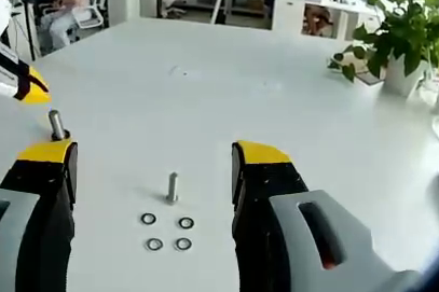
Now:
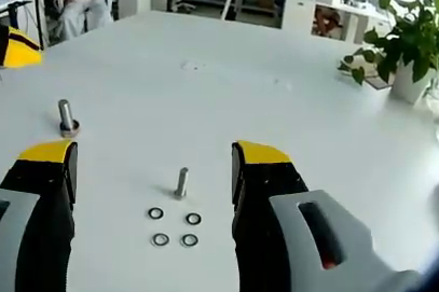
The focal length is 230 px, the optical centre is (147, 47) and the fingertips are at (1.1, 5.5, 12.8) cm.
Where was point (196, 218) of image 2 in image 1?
[189, 222]
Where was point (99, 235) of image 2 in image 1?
[96, 241]
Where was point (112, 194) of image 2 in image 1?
[106, 201]
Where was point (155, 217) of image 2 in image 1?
[148, 222]
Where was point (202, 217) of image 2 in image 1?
[194, 221]
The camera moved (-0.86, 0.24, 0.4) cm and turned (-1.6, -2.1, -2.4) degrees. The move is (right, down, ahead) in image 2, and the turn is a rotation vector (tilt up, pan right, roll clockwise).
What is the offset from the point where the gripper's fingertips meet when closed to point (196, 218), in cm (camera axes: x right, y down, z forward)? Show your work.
Same point in image 1: (189, 222)
Lens distortion: too large to triangulate
Estimated depth: about 21.4 cm
Right of the camera: about 5.8 cm
Down from the camera: about 20.5 cm
From the fingertips = (right, down, depth) - fingertips = (5.8, 20.5, 21.4) - (1.1, 5.5, 12.8) = (4.7, 15.0, 8.6) cm
Between the fingers? no
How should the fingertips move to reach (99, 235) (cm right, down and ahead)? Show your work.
Same point in image 1: (96, 241)
Lens distortion: too large to triangulate
Estimated depth: about 19.0 cm
Right of the camera: about -5.5 cm
Down from the camera: about 21.3 cm
From the fingertips = (right, down, depth) - fingertips = (-5.5, 21.3, 19.0) - (1.1, 5.5, 12.8) = (-6.6, 15.8, 6.2) cm
Between the fingers? no
